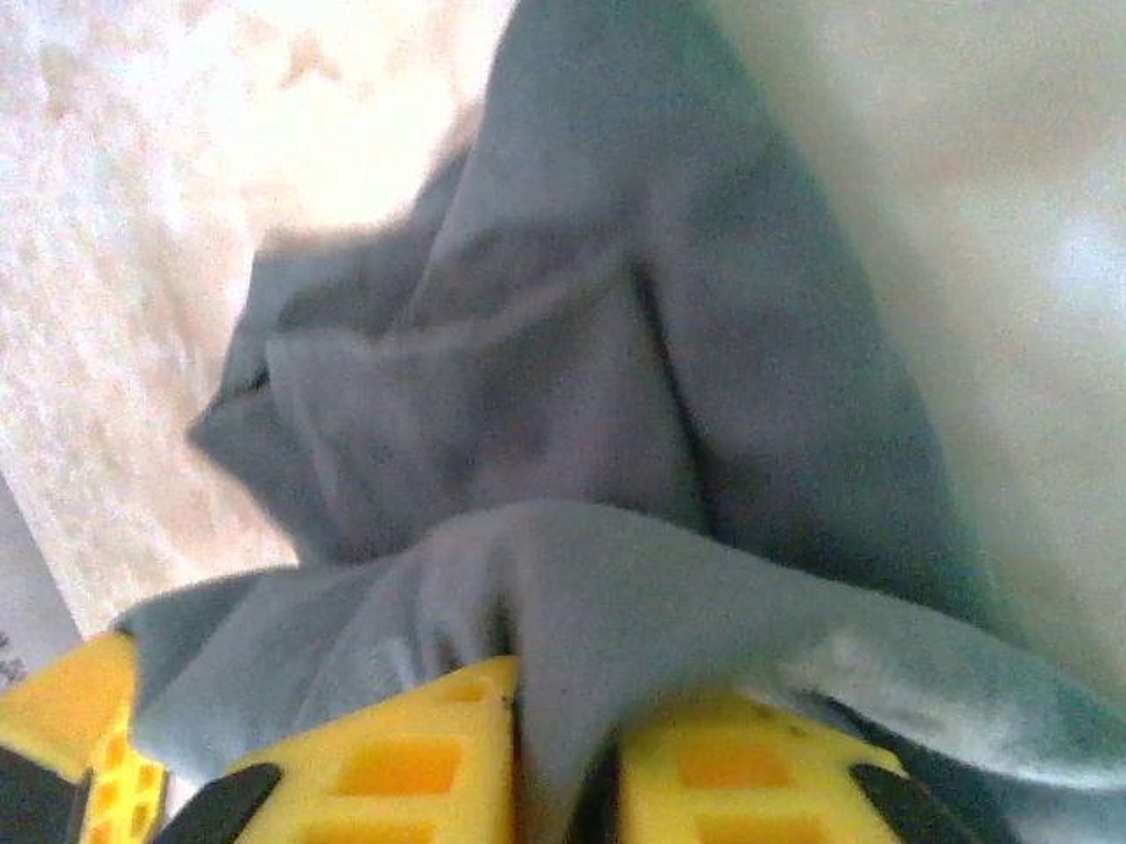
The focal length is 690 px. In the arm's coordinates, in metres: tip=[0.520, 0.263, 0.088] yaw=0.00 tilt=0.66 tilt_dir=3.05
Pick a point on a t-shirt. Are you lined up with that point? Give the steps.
T-shirt: pixel (616, 352)
Where the gripper would land if lowered vertically: (737, 528)
Error right in the image ≈ -0.029 m
Error up in the image ≈ 0.029 m
Image right, in the arm's axes = (cos(yaw), sin(yaw)) = (cos(0.00), sin(0.00)) = (1.000, 0.000)
Image up, in the arm's axes = (-sin(yaw), cos(yaw)) = (0.000, 1.000)
Move = error right × image right + error up × image up = -0.029 × (1.000, 0.000) + 0.029 × (0.000, 1.000) = (-0.029, 0.029) m
Target = tip + move = (0.520, 0.263) + (-0.029, 0.029) = (0.491, 0.292) m
Length of the move = √((-0.029)² + 0.029²) = 0.041 m
Lined up (within 0.02 m)? 0.041 ≥ 0.02, so no
